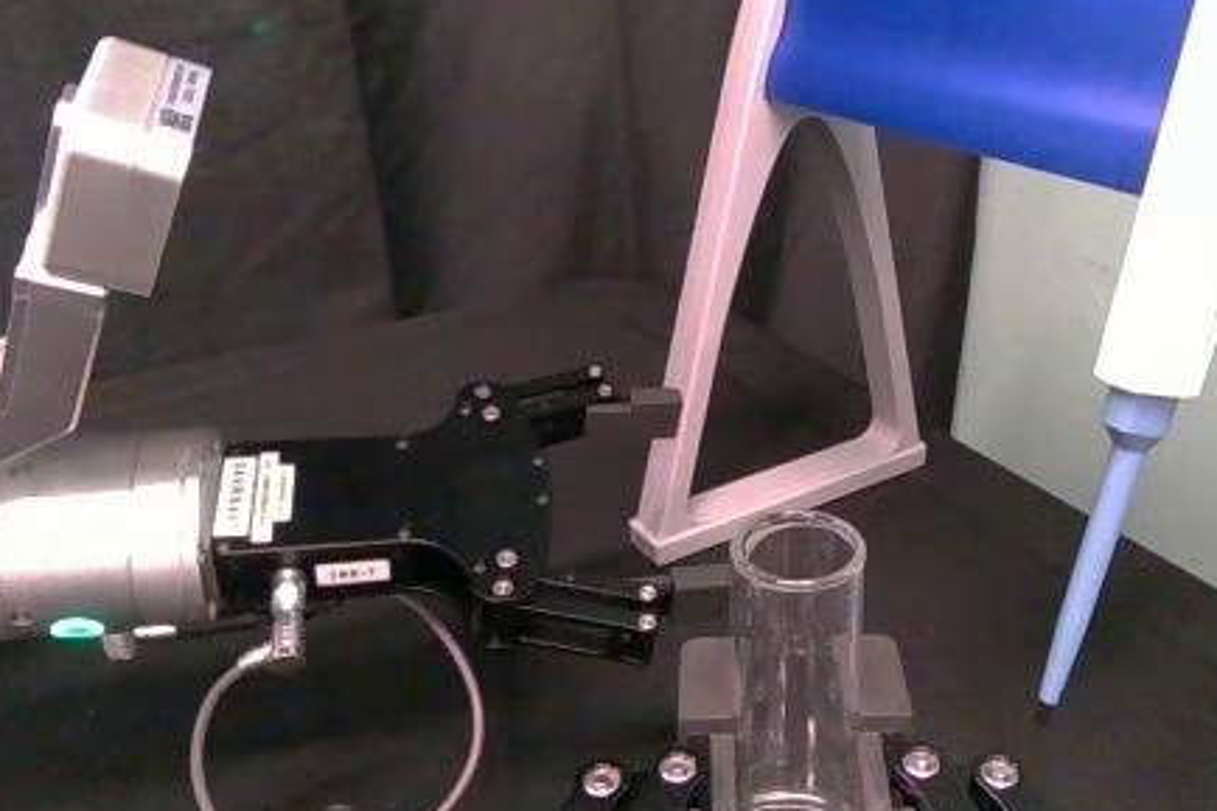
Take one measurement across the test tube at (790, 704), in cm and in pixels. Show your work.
Real size ≈ 1.4 cm
Endpoints: (741, 704), (848, 704)
Size in pixels = 848 - 741 = 107 px
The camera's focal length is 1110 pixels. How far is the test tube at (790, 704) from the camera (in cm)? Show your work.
Depth = focal length * real size / size in pixels = 1110 * 1.4 / 107 = 14.5 cm
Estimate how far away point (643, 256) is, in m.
0.879
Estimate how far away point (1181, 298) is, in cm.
27.8
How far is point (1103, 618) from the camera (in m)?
0.469
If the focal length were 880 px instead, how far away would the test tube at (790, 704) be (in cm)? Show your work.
Depth = focal length * real size / size in pixels = 880 * 1.4 / 107 = 11.5 cm
